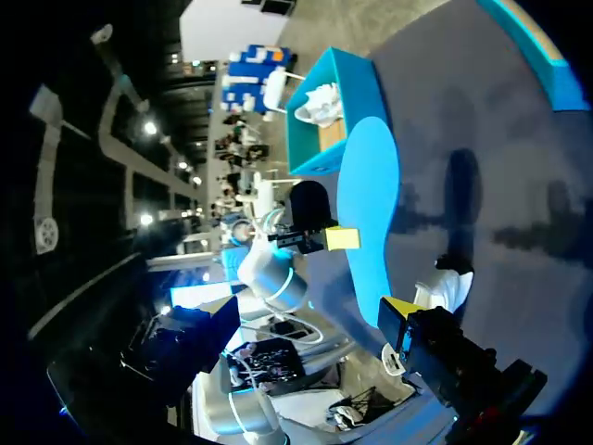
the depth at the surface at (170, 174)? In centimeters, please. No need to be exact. 544cm.
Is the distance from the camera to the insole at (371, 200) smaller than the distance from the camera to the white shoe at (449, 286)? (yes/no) Yes.
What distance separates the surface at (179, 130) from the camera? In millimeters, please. 5411mm.
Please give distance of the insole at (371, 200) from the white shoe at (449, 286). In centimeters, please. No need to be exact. 22cm.
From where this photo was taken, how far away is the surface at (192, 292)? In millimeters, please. 1592mm.
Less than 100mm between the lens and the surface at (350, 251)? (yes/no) No.
